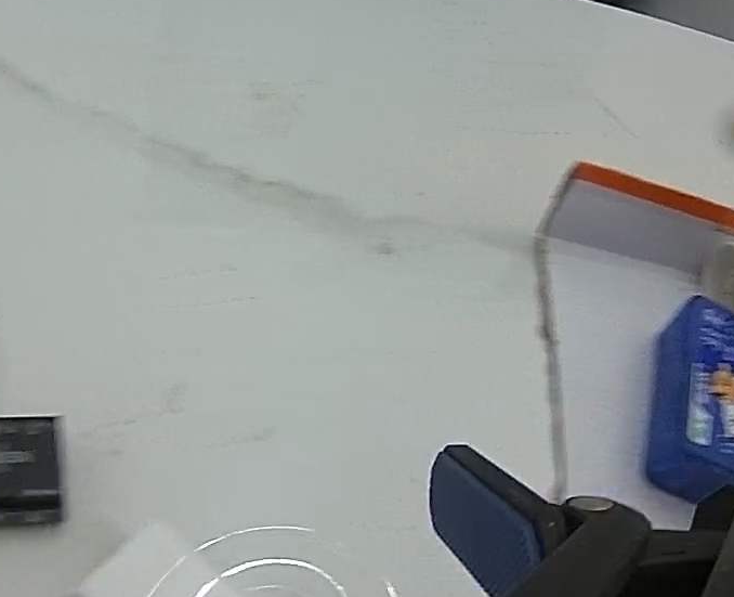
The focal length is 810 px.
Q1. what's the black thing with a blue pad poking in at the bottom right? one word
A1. gripper

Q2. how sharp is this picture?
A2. a bit soft and blurry

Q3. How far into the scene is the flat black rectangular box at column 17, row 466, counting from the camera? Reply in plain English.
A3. From where the picture was taken, the flat black rectangular box at column 17, row 466 is about 23.8 centimetres away.

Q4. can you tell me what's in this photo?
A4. a robot gripper reaches over a white surface with an orange-edged tray holding a blue printed item, a black rectangular object at the left and something clear and round at the bottom.

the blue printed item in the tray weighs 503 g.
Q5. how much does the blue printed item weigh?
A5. it weighs 503 g.

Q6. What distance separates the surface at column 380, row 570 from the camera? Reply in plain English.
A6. The camera sees the surface at column 380, row 570 at a depth of 27.7 centimetres.

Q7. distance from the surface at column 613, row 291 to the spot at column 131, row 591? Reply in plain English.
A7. distance from the surface at column 613, row 291 to the spot at column 131, row 591 is roughly 26.5 centimetres

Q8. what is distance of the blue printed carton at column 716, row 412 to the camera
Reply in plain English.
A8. The distance from the camera to the blue printed carton at column 716, row 412 is 31.9 centimetres.

